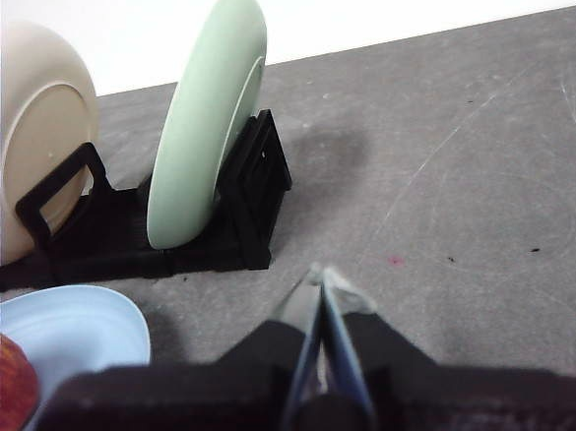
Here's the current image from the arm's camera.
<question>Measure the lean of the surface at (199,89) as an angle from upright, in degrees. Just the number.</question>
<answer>17</answer>
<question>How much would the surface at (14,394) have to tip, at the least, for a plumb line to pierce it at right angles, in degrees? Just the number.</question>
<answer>88</answer>
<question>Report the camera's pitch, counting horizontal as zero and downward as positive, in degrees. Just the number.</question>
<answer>34</answer>
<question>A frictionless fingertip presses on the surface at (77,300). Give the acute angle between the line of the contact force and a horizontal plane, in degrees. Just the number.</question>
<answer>38</answer>
